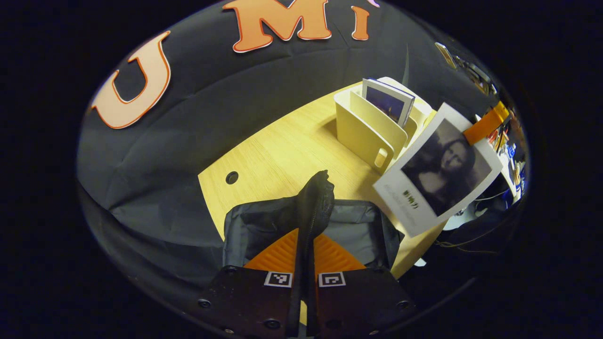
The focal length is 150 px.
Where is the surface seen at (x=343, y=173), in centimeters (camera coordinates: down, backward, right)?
(0.4, -48.4, 14.0)

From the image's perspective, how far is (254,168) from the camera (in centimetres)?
54.7

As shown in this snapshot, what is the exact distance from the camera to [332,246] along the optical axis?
10.7 centimetres

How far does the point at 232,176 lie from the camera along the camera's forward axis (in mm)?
545

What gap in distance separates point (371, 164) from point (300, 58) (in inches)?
20.74

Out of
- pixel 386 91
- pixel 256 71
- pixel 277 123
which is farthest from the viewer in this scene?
pixel 277 123

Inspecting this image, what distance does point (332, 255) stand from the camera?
3.62 inches

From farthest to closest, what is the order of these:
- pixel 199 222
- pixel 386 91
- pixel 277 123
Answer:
pixel 277 123
pixel 199 222
pixel 386 91

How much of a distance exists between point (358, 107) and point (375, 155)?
7.65 inches

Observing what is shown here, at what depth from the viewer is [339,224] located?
37.2 cm

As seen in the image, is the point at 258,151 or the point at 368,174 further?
the point at 258,151

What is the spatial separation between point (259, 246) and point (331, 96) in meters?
0.829

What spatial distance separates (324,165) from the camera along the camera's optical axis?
50.9 cm

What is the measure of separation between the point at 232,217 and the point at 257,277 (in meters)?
0.365

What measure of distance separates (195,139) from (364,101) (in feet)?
1.979

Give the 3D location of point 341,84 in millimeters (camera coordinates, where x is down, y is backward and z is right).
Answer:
(-561, -689, 227)

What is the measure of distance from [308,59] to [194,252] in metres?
1.030

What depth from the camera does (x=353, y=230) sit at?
362 millimetres

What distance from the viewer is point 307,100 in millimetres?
673

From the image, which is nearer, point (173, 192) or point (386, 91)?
point (386, 91)

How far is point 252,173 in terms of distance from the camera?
538 millimetres

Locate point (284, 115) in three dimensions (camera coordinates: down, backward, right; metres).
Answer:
(-0.305, -0.660, -0.078)

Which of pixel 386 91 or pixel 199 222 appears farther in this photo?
pixel 199 222
